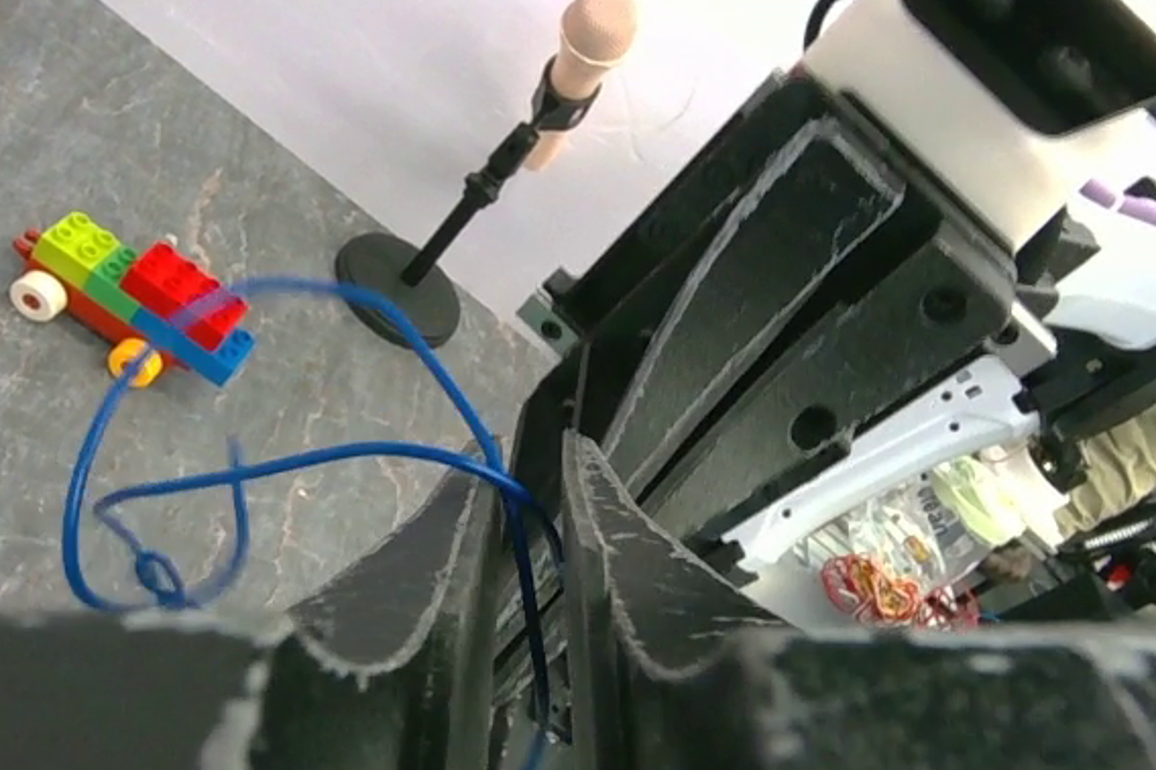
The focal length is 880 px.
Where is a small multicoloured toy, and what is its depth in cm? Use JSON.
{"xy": [123, 290], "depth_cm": 49.7}
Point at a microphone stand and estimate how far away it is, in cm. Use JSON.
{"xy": [379, 265], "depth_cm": 73.4}
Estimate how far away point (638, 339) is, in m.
0.195
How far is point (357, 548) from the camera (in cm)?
55.6
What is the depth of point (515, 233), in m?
0.830
